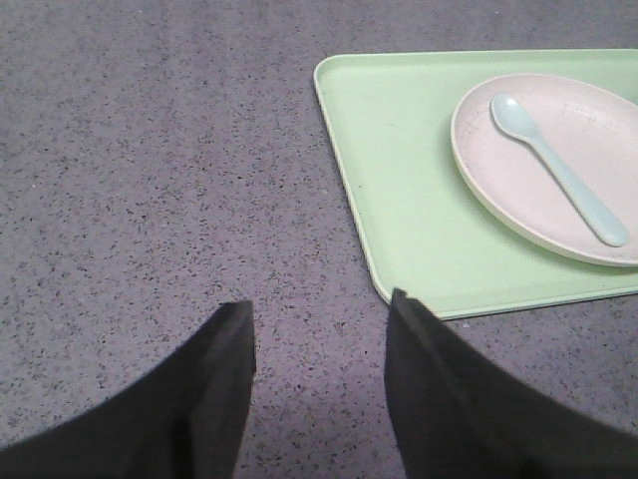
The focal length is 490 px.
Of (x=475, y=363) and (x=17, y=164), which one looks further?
(x=17, y=164)

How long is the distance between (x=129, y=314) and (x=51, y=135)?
16.7cm

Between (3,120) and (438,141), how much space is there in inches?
13.31

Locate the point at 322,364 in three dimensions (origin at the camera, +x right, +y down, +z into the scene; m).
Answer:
(0.002, 0.085, 0.281)

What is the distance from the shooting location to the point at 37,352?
26.8 cm

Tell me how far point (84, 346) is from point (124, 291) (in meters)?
0.037

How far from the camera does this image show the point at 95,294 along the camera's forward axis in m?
0.292

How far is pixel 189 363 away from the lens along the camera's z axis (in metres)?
0.085

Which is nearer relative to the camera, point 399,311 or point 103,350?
point 399,311

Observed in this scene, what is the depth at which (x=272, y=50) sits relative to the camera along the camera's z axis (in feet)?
1.520

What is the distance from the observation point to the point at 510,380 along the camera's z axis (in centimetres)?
7.9

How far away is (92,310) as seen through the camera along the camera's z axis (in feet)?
0.939

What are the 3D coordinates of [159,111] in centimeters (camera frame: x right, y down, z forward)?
(-12.9, -8.5, 39.6)

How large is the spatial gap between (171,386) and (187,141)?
1.061ft

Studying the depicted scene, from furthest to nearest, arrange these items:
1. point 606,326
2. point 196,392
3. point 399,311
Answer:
point 606,326, point 399,311, point 196,392

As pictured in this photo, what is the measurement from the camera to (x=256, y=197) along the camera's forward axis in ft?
1.155

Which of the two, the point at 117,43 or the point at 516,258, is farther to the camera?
the point at 117,43

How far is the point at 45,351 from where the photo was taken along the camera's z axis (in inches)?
10.60

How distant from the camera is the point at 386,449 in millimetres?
258

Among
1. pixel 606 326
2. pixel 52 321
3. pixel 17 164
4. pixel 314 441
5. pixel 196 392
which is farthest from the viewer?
pixel 17 164

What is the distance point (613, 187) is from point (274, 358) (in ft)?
0.979

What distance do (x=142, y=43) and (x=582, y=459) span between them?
0.473m

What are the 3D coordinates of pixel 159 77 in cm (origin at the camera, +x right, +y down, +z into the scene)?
(-13.8, -12.0, 42.1)
